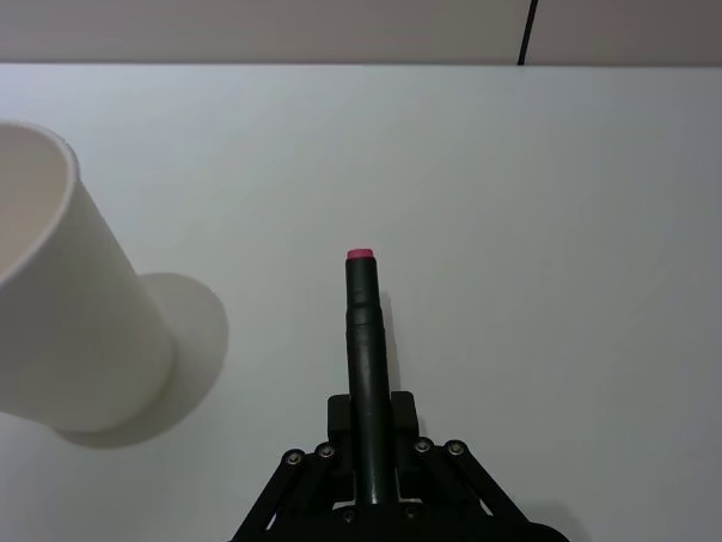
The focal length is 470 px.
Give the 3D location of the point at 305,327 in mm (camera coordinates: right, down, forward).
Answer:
(-28, 29, 240)

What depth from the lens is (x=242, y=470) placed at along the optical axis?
20.2 cm

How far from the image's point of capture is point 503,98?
13.06 inches

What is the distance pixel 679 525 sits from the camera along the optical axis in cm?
18.0

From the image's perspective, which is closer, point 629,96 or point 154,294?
point 154,294

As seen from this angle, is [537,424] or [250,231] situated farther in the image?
[250,231]

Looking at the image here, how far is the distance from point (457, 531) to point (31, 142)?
0.586ft

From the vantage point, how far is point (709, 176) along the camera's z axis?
281 millimetres

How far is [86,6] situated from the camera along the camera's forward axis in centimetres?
35.6

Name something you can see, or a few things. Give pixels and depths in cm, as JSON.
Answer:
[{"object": "pen", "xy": [365, 340], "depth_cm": 17.0}]

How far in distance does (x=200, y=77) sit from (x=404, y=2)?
0.553ft

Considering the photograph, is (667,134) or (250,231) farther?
(667,134)

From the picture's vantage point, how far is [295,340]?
0.775 feet

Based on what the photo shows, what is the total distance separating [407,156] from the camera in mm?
306

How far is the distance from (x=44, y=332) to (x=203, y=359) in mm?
95

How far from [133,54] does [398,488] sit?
0.396m

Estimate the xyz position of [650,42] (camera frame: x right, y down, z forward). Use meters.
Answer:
(0.204, -0.160, 0.327)

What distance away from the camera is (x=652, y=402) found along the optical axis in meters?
0.208
